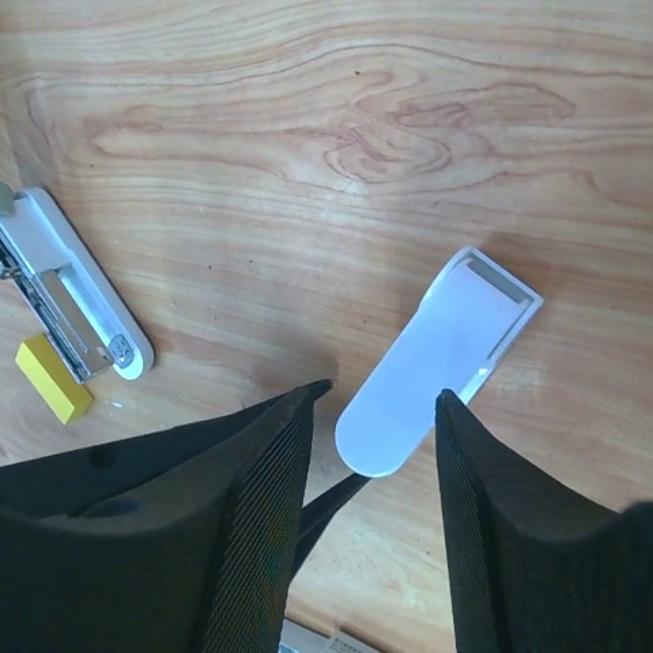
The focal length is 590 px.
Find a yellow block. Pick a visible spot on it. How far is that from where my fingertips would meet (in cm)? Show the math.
Where the fingertips would meet: pixel (372, 400), depth ≈ 14.9 cm
Yellow block: pixel (38, 370), depth ≈ 33.6 cm
Ahead = object depth − fingertip depth = 33.6 − 14.9 = 18.7 cm
Right of the fingertips ≈ -20.1 cm
Down from the fingertips ≈ 0.8 cm
Distance = √(ahead² + right² + down²) = √(18.7² + (-20.1)² + 0.8²) = 27.5 cm
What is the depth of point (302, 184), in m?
0.204
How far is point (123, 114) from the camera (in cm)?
23.7
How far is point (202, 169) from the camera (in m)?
0.226
